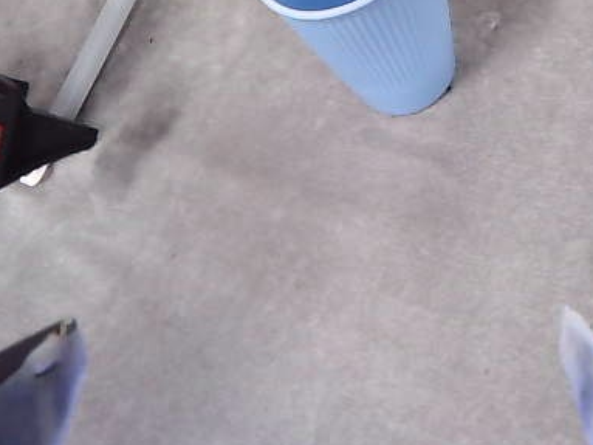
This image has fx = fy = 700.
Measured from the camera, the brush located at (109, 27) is 48 centimetres away.
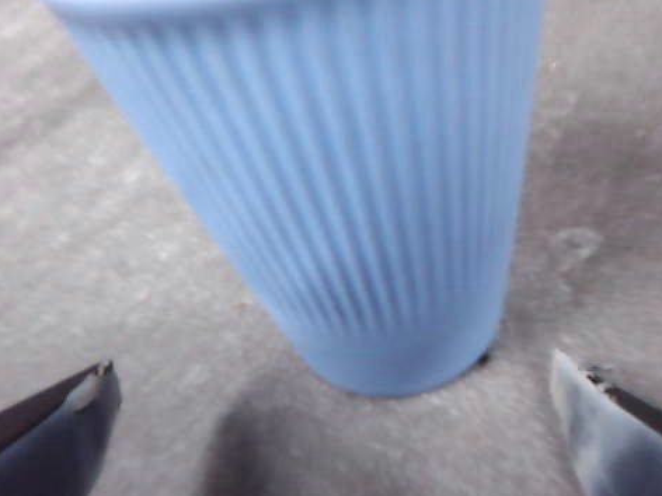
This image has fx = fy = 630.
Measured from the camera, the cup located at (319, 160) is 9 centimetres away.
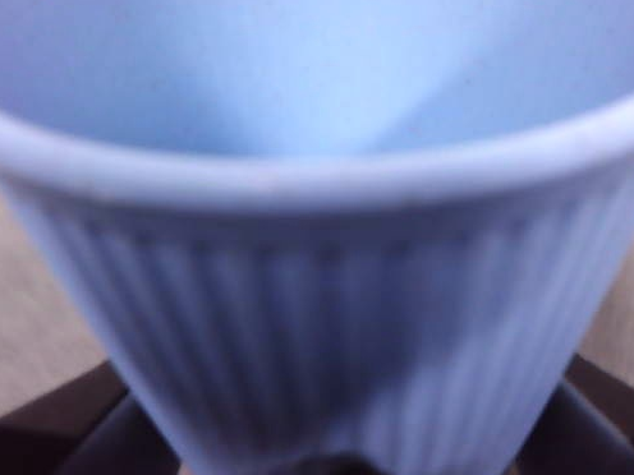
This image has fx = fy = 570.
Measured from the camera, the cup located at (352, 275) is 5 centimetres away.
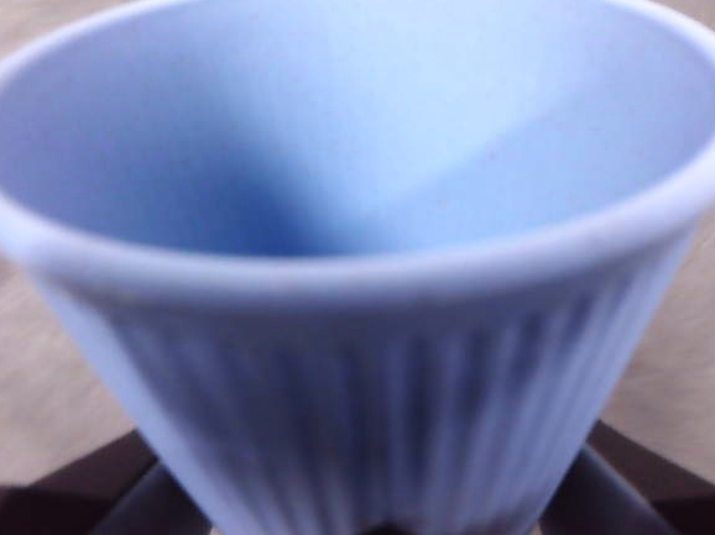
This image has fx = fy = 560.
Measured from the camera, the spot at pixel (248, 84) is 10 centimetres away.
